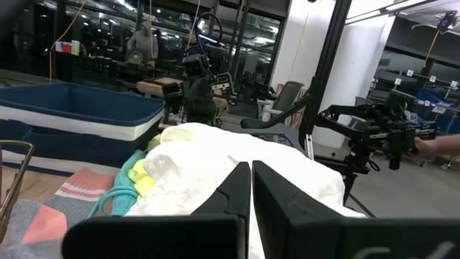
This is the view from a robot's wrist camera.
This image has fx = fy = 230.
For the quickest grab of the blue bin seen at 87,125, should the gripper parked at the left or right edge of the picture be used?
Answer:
left
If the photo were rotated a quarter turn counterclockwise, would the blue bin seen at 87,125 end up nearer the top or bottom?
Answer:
bottom
